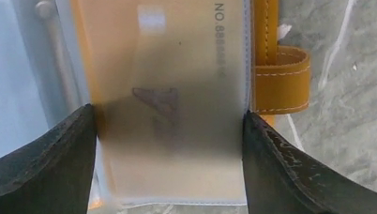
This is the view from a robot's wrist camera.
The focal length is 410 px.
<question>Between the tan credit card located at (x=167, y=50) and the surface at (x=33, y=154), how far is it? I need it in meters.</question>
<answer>Estimated: 0.051 meters.</answer>
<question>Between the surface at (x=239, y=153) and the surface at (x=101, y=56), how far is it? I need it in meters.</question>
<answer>Estimated: 0.059 meters.</answer>
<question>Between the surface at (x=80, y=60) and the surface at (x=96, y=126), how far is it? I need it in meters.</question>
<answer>Estimated: 0.023 meters.</answer>
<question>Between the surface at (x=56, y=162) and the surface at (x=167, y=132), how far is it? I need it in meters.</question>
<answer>Estimated: 0.052 meters.</answer>
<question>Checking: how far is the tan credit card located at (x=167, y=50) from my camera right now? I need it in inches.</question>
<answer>Somewhere near 5.0 inches.</answer>
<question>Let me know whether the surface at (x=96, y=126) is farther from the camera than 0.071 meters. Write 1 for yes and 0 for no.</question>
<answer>1</answer>
